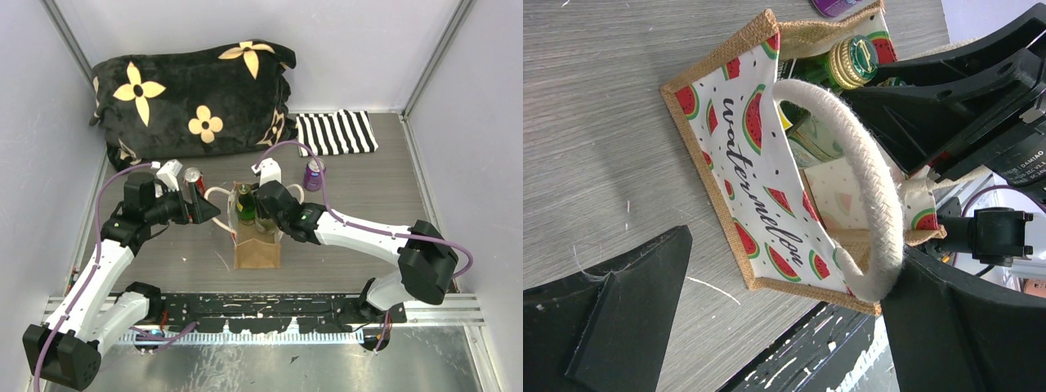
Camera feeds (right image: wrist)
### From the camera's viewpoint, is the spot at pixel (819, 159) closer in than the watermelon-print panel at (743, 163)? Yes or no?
No

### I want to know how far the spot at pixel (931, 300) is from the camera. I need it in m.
Its depth is about 0.088 meters.

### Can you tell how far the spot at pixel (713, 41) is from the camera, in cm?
Around 32.9 centimeters.

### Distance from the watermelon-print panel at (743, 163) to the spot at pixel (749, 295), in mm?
Looks like 162 millimeters.

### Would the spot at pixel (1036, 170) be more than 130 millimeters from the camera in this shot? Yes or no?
Yes

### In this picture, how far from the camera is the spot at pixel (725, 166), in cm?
Depth: 27.4 centimeters.

